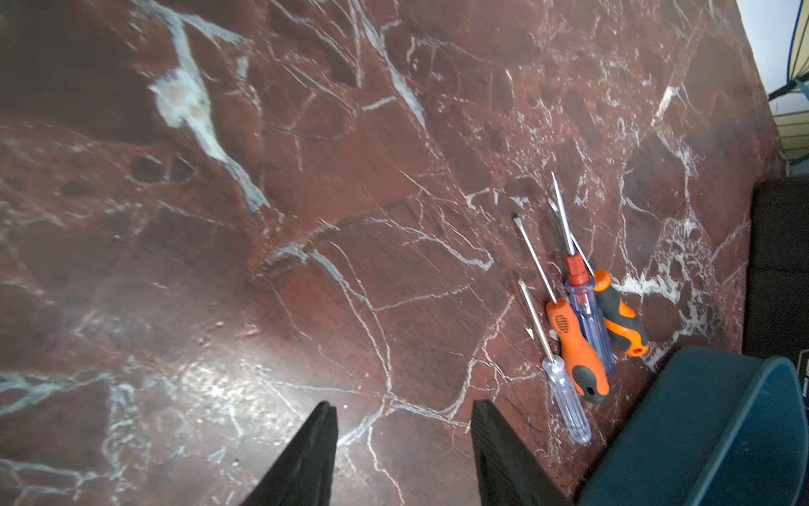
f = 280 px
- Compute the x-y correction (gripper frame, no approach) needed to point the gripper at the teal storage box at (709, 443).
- Go 23.2 centimeters to the right and 13.0 centimeters down.
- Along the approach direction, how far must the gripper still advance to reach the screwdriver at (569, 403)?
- Roughly 8.5 centimeters ahead of the tips.
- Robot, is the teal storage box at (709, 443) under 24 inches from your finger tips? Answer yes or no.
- Yes.
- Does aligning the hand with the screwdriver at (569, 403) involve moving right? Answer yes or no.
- Yes.
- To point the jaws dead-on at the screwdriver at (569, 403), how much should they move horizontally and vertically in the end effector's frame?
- In the gripper frame, pointing the fingers straight at the screwdriver at (569, 403) calls for a shift of 13.0 centimeters to the right and 11.1 centimeters down.
